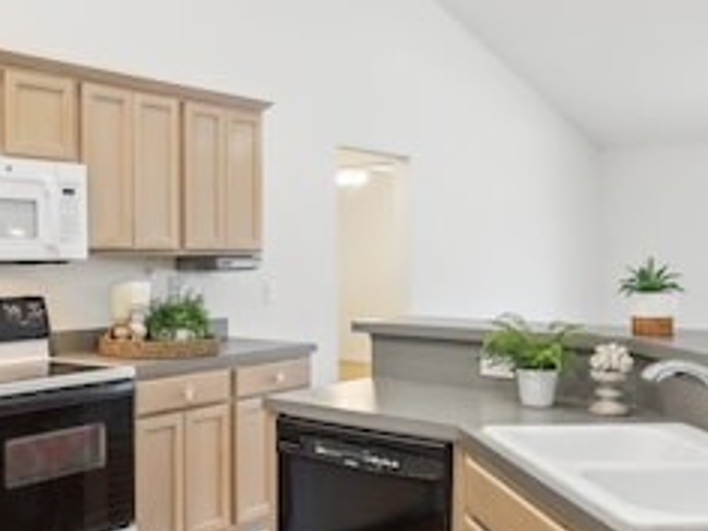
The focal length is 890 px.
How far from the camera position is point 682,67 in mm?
6724

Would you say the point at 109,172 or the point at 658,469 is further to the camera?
the point at 109,172

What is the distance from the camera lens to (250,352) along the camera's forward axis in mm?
4047

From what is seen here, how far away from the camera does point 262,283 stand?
4.87 metres

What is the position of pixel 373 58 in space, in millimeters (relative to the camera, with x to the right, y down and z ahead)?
(98, -1327, 5749)

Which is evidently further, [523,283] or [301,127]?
[523,283]

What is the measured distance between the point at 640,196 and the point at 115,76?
619 centimetres

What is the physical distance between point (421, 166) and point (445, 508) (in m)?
4.07

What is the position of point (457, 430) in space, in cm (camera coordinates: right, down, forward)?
(25, 42, 232)

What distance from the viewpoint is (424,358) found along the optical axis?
10.4ft

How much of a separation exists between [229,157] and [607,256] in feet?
18.2

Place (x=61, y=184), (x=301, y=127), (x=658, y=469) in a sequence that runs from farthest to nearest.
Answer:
1. (x=301, y=127)
2. (x=61, y=184)
3. (x=658, y=469)

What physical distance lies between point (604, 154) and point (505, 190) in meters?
2.17

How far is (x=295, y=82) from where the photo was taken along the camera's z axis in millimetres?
5128

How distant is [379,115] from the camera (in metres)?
5.78

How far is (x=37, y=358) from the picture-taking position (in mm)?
3619

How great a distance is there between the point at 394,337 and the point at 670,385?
40.2 inches

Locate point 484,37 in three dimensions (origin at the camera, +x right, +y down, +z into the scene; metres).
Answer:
(0.93, -1.70, 6.78)

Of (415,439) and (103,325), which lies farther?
(103,325)

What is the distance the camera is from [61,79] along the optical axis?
139 inches

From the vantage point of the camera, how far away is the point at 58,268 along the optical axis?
383 cm

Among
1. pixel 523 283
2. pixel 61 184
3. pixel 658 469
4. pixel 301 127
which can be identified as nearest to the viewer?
pixel 658 469

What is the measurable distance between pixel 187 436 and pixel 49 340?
2.38ft
